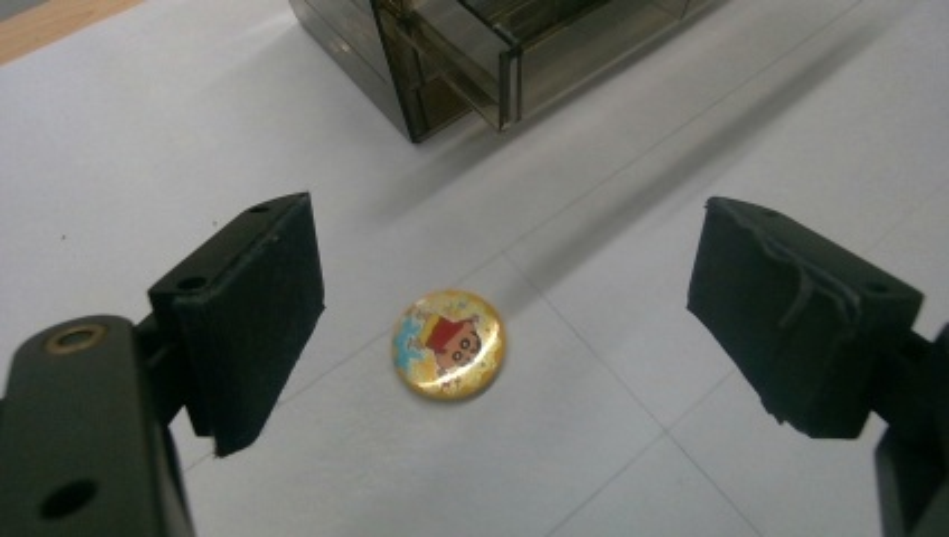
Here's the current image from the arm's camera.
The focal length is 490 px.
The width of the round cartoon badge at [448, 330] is 4.2 centimetres.
